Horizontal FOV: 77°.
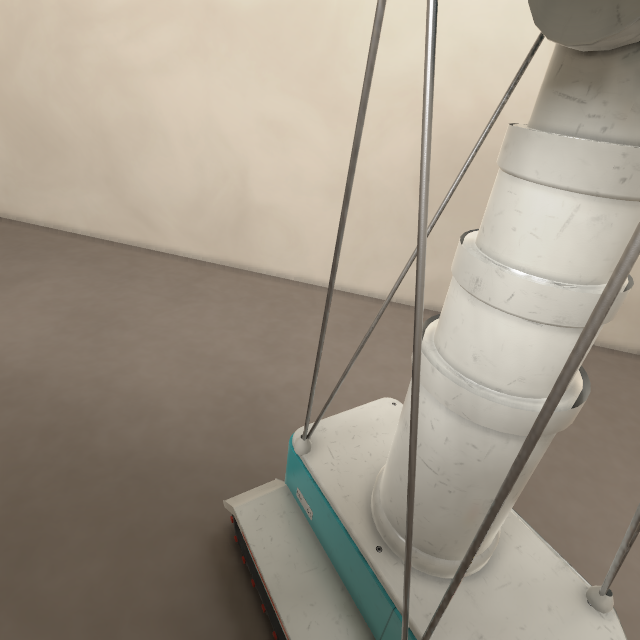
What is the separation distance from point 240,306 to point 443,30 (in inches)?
42.15

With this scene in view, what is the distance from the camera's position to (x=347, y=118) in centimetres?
135.6

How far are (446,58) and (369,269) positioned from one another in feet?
2.378

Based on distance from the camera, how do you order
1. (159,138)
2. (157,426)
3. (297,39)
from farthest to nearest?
1. (159,138)
2. (297,39)
3. (157,426)

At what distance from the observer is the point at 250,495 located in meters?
0.708

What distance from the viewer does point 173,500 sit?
80.3 cm

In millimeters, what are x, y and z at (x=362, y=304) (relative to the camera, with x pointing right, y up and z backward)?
(168, 61, -1592)

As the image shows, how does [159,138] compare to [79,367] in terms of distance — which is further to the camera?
[159,138]

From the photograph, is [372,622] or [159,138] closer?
[372,622]

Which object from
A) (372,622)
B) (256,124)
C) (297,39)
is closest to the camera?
(372,622)

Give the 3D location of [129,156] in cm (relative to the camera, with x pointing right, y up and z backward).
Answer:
(-76.2, 65.4, -161.6)

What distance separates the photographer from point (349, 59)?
127.3cm

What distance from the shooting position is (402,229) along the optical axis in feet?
4.890

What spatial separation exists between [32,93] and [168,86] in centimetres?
60.6

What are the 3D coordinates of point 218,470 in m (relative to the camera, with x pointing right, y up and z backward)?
(-0.220, -0.326, -0.874)

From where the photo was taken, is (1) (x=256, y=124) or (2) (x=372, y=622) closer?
(2) (x=372, y=622)

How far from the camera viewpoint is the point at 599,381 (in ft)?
4.345

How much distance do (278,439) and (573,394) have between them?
709 millimetres

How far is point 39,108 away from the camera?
1610 mm

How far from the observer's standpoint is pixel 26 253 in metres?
1.639

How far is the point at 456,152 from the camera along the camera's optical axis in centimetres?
132.5

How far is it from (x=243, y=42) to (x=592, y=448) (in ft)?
5.243

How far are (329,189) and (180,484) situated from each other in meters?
1.095
